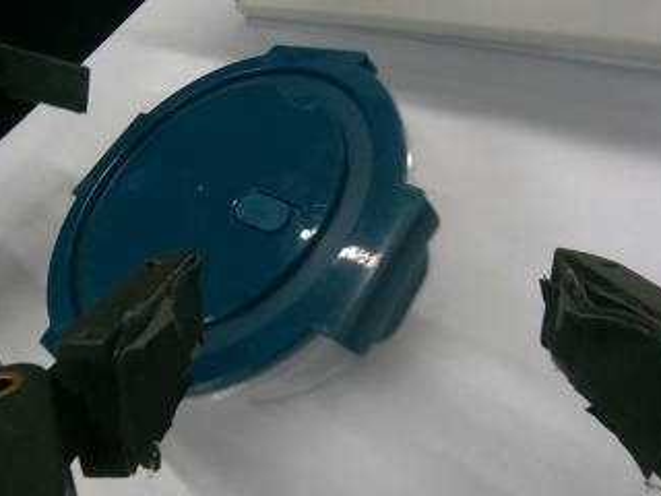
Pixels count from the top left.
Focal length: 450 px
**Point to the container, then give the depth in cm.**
(x=238, y=218), 14.7 cm

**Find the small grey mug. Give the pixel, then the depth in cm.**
No small grey mug in view.

